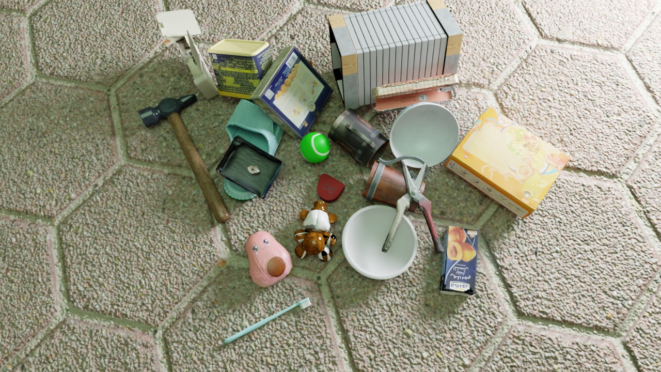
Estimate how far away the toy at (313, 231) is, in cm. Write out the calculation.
Edges: (320, 200), (321, 260)
Actual size: about 12.2 cm
Size in the image = sqrt((321 - 320)^2 + (260 - 200)^2) = 60 px
Focal length: about 470 px
Depth = focal length * actual size / size in the image = 470 * 12.2 / 60 = 95.6 cm
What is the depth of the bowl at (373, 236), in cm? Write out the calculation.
Edges: (341, 242), (417, 242)
Actual size: about 15.2 cm
Size in the image = 417 - 341 = 76 px
Depth = focal length * actual size / size in the image = 470 * 15.2 / 76 = 94.0 cm
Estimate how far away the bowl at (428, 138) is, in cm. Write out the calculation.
Edges: (389, 134), (459, 133)
Actual size: about 14.8 cm
Size in the image = sqrt((459 - 389)^2 + (134 - 133)^2) = 70 px
Depth = focal length * actual size / size in the image = 470 * 14.8 / 70 = 99.4 cm
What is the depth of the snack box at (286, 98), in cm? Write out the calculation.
Edges: (268, 70), (317, 117)
Actual size: about 14.6 cm
Size in the image = sqrt((317 - 268)^2 + (117 - 70)^2) = 68 px
Depth = focal length * actual size / size in the image = 470 * 14.6 / 68 = 100.9 cm
